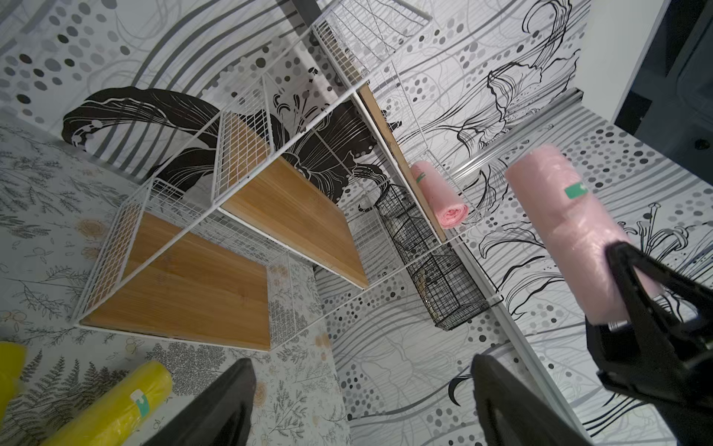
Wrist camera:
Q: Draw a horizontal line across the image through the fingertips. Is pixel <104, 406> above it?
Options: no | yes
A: no
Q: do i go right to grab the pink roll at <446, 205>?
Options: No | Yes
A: Yes
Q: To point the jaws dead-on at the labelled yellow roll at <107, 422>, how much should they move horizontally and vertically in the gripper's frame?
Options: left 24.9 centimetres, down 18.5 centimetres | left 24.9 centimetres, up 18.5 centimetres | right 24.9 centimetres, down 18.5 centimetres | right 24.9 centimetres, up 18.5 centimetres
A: left 24.9 centimetres, down 18.5 centimetres
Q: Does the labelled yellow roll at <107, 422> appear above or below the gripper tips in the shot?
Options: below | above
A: below
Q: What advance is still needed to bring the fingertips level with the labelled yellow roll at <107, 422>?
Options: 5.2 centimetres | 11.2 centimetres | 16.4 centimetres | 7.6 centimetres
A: 7.6 centimetres
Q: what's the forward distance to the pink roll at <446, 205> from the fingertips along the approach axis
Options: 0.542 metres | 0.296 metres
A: 0.296 metres
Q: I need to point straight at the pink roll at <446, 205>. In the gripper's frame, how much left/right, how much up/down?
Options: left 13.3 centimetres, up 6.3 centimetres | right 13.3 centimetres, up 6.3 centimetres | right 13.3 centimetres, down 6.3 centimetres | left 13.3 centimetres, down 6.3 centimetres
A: right 13.3 centimetres, down 6.3 centimetres
